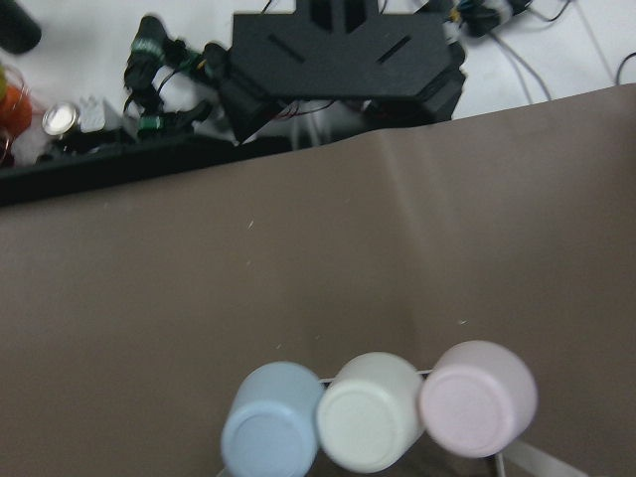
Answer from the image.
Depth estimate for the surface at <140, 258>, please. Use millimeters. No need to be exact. 515 millimeters
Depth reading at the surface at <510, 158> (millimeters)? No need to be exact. 509 millimeters
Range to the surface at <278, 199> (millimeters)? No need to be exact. 521 millimeters
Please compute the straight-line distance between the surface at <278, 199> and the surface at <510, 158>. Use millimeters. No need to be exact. 260 millimeters
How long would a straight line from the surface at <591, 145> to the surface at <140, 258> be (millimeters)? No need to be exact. 512 millimeters
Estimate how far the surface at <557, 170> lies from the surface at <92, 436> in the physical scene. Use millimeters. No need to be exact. 557 millimeters
